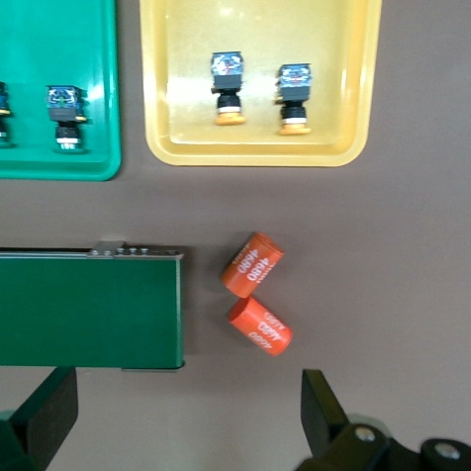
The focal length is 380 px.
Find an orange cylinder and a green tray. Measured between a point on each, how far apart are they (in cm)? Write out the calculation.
Orange cylinder: pixel (260, 252), depth ≈ 49.3 cm
Green tray: pixel (23, 44), depth ≈ 45.7 cm
Gap across the image ≈ 38.5 cm
Depth gap = 49.3 - 45.7 = 3.6 cm
Straight-line distance = √(gap across the image² + depth gap²) = √(38.5² + 3.6²) = 38.7 cm
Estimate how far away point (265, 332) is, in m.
0.52
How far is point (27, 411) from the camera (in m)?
0.12
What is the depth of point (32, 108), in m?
0.48
